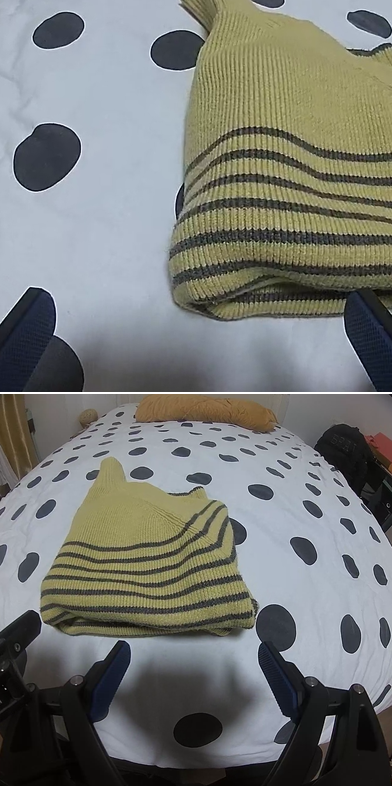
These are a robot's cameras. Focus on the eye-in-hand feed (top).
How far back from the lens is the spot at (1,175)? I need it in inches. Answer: Looks like 10.4 in.
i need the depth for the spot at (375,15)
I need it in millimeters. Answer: About 392 mm from the camera.
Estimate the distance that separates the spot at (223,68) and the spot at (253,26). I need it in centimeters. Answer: The distance is about 7.1 cm.
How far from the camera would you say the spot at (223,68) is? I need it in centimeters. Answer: Its depth is about 26.5 cm.
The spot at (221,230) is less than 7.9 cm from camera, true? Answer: no
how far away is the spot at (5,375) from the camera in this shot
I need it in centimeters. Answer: About 7.4 cm.
